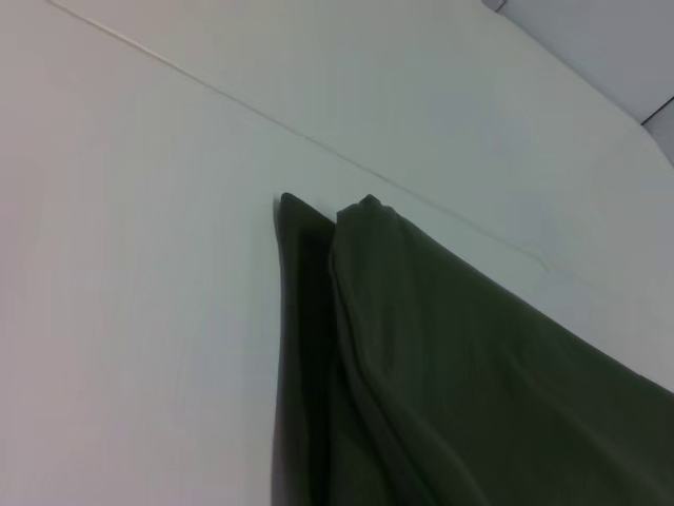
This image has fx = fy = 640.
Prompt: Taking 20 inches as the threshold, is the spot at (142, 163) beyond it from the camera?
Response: no

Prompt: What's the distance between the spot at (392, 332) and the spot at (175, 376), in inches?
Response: about 4.4 inches

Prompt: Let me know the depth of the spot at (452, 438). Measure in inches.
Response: about 10.6 inches

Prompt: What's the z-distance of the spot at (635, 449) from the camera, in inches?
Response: about 14.2 inches

